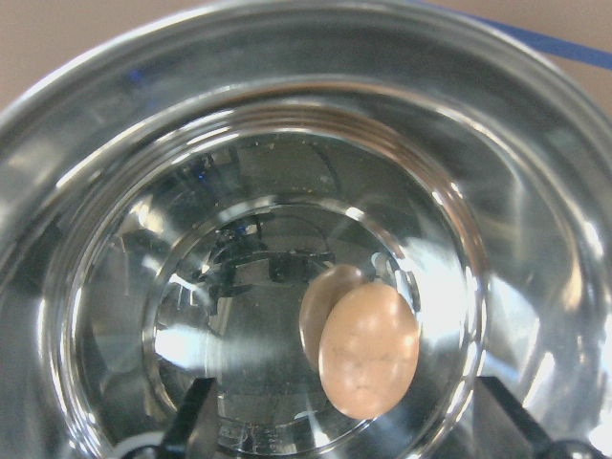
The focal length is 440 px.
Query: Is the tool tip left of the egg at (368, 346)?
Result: Yes.
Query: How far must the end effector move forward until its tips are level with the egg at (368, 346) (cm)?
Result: The axial distance from the jaws to the egg at (368, 346) is 2.8 centimeters.
